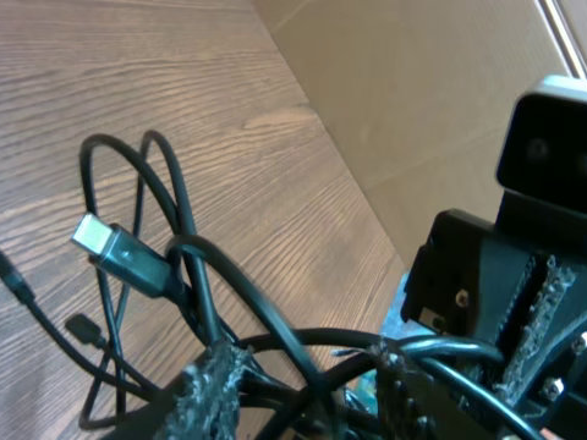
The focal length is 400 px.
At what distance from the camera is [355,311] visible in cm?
67.3

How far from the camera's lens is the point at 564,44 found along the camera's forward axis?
2.011ft

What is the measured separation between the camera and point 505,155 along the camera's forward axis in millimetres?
152

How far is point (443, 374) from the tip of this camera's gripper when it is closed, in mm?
36

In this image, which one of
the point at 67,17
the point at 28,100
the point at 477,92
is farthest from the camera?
the point at 477,92

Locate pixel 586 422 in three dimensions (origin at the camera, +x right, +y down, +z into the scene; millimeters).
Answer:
(112, 77, 145)

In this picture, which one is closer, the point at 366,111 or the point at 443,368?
the point at 443,368

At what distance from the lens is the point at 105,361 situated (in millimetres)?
347

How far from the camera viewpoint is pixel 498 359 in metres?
0.113

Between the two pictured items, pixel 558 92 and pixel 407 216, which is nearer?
pixel 558 92

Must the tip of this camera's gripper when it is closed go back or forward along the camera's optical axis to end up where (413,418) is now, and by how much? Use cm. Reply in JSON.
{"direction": "back", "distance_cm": 3.2}

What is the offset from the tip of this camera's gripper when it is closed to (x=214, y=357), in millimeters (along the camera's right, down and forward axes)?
(-19, -6, -13)

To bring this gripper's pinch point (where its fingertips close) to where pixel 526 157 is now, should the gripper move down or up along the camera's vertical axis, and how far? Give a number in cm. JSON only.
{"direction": "up", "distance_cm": 5.8}

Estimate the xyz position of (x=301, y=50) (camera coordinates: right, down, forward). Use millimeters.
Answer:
(17, -343, 805)

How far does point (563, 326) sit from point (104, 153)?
43.2 cm

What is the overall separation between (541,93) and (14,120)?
419mm

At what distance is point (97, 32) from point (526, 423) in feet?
1.831

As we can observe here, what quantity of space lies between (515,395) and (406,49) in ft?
2.382

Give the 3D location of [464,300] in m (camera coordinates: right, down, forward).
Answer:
(0.071, 0.034, 0.163)

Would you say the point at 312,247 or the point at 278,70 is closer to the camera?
the point at 312,247

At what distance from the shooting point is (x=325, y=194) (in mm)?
743

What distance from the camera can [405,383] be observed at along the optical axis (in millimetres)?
70

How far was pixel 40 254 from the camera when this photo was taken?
13.67 inches

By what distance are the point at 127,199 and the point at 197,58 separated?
0.288 meters

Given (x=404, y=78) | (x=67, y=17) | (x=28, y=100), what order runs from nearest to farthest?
(x=28, y=100) → (x=67, y=17) → (x=404, y=78)

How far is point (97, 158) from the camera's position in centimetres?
42.0

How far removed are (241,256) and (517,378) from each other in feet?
1.423
